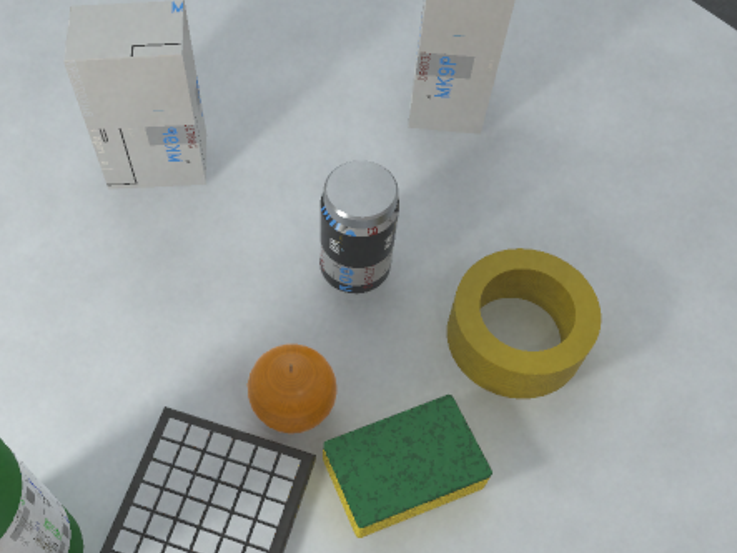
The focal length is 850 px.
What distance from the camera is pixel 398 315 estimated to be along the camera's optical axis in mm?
742

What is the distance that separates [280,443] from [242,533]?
7.8cm

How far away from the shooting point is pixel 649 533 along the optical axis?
65.5 cm

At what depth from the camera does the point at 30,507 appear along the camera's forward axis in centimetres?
50.1

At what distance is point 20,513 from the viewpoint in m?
0.486

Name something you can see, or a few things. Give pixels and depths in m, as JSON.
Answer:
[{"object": "box", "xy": [468, 4], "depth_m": 0.720}, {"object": "sponge", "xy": [405, 465], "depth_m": 0.634}]

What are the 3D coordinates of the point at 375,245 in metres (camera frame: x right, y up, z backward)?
(0.005, 0.024, -0.685)

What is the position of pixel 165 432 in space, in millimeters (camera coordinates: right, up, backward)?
(-161, -123, -655)

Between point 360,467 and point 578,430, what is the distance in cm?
18.6

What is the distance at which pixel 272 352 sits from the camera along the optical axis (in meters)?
0.654

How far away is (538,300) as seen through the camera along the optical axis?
2.457ft

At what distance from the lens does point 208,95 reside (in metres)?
0.863

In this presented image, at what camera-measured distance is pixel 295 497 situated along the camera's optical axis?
63.8 centimetres
